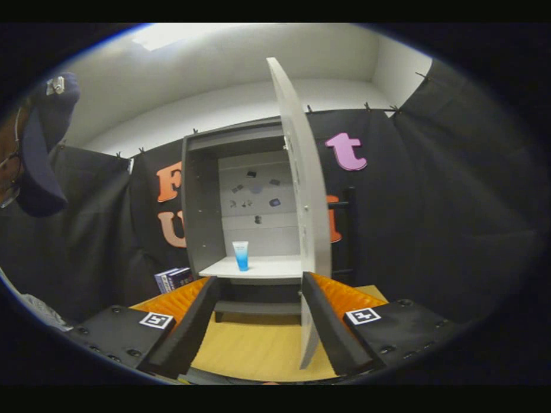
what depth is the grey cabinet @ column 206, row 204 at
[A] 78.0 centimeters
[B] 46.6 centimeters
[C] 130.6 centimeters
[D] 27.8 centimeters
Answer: [A] 78.0 centimeters
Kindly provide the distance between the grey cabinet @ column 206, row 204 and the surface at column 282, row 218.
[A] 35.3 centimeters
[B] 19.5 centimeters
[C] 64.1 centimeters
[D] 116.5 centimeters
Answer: [A] 35.3 centimeters
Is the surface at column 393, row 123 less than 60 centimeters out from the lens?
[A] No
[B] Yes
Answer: [A] No
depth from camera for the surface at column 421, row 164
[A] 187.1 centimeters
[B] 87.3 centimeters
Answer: [B] 87.3 centimeters
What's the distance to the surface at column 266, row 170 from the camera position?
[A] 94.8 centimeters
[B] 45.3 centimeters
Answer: [A] 94.8 centimeters
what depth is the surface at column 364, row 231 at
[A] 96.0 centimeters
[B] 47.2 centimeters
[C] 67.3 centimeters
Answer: [A] 96.0 centimeters
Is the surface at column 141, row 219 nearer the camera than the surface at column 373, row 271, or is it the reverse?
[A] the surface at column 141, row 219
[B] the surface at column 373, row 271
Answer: [B] the surface at column 373, row 271
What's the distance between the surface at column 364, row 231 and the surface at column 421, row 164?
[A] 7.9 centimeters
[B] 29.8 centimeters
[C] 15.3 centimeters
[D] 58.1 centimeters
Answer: [D] 58.1 centimeters
